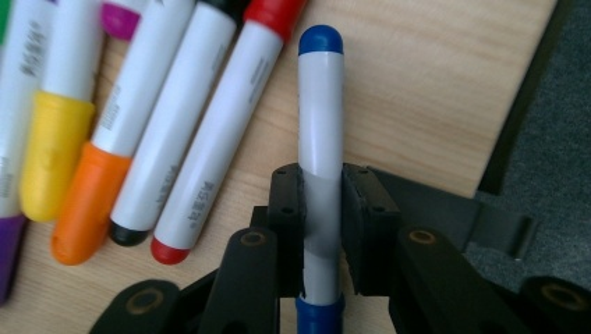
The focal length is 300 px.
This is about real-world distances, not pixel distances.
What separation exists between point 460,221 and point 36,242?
168 mm

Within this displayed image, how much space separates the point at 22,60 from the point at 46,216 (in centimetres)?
5.5

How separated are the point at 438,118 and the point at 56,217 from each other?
0.476 feet

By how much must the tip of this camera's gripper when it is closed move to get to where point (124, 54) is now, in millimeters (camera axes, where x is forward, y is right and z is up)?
(1, -73, 49)

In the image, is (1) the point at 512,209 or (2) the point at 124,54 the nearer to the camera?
(2) the point at 124,54

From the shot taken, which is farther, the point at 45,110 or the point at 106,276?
the point at 106,276

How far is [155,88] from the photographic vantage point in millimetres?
105

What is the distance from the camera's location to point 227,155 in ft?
0.352

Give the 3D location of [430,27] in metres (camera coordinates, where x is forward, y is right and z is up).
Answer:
(0.108, 0.048, 0.050)

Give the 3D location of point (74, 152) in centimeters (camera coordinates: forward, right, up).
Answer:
(10.8, -7.9, 0.5)

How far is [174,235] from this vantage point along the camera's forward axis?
107 mm

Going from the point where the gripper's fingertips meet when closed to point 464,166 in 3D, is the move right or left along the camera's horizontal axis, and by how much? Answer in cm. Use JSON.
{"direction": "right", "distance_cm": 5.4}

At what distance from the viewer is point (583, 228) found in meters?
0.715

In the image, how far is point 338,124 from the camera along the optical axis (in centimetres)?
8.4

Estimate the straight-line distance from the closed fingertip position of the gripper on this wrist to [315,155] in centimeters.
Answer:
3.0

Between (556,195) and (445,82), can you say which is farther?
(556,195)

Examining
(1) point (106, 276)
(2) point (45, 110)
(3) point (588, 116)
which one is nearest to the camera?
(2) point (45, 110)

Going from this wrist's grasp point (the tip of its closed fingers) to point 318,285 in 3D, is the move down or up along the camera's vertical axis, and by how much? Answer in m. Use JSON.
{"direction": "down", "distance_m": 0.028}

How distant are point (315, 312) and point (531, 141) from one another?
0.839 metres

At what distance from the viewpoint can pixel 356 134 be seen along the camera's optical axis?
113 mm

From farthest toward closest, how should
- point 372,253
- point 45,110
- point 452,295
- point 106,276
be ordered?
point 106,276, point 45,110, point 372,253, point 452,295

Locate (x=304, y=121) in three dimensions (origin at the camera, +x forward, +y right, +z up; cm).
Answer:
(8.4, 0.3, 1.3)

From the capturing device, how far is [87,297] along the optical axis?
0.124 metres

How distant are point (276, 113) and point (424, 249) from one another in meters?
0.071

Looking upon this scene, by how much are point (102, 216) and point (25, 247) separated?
45 millimetres

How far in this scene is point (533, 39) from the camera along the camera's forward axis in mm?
107

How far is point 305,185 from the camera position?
87 mm
